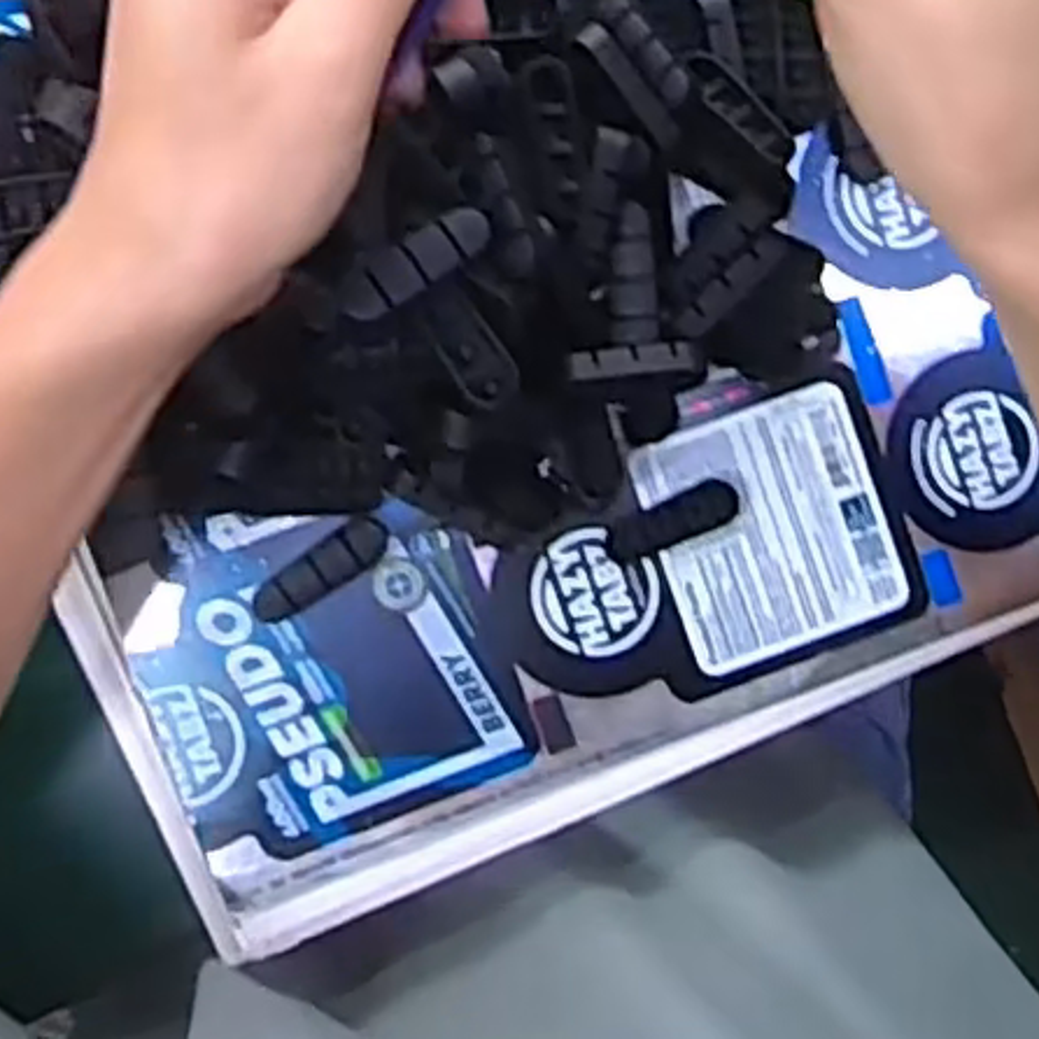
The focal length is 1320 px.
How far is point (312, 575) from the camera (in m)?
0.431
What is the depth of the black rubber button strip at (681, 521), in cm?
44.8
